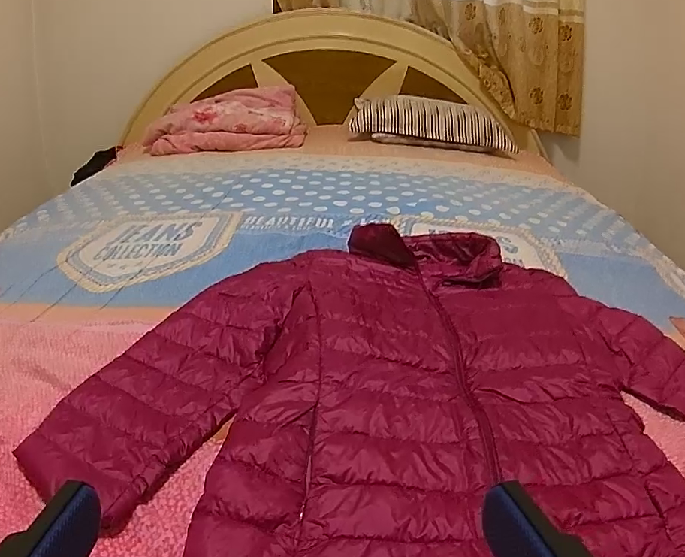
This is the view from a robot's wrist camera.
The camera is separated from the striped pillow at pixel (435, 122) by 1.643m.
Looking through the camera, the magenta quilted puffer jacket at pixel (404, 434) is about 0.365m away.
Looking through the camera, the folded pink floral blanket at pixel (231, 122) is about 1.518m away.
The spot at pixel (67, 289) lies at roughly 0.606m from the camera.
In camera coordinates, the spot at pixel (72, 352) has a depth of 0.465m.
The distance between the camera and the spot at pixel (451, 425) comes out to 0.376m.
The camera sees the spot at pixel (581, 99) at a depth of 1.843m.
